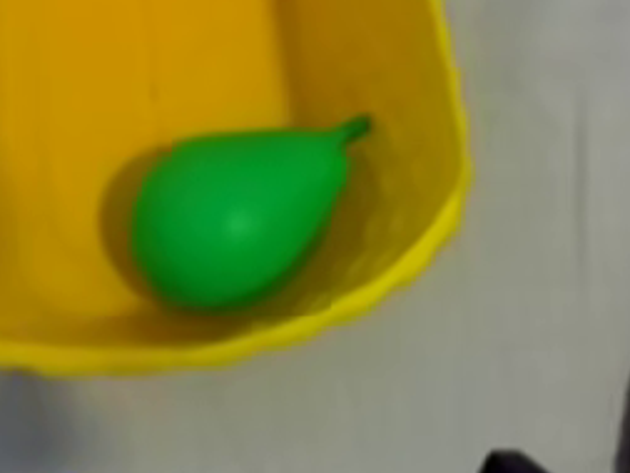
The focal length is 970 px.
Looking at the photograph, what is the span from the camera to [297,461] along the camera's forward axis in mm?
392

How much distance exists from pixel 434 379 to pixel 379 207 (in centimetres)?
10.4

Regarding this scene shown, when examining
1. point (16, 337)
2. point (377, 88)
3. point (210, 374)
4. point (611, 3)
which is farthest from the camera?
point (611, 3)

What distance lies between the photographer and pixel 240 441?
390 mm

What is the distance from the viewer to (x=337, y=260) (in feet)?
1.084

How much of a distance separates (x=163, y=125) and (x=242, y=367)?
4.19 inches

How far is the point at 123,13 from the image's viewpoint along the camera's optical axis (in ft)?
1.332

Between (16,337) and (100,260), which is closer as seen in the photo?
(16,337)

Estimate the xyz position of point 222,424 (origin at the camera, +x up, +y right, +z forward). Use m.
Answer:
(-0.077, -0.038, 0.390)

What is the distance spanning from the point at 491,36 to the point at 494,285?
0.373 ft

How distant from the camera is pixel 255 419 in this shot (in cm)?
39.2

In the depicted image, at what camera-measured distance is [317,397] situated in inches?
15.62

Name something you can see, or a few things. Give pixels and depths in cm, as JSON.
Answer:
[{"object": "pear", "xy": [235, 215], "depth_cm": 33.8}]

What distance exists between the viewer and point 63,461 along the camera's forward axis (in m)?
0.379

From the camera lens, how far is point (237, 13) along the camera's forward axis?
41.2 cm

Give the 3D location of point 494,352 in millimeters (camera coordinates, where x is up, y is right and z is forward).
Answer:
(-49, 78, 409)

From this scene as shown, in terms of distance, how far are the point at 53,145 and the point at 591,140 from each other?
238 mm

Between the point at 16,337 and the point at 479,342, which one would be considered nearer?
the point at 16,337
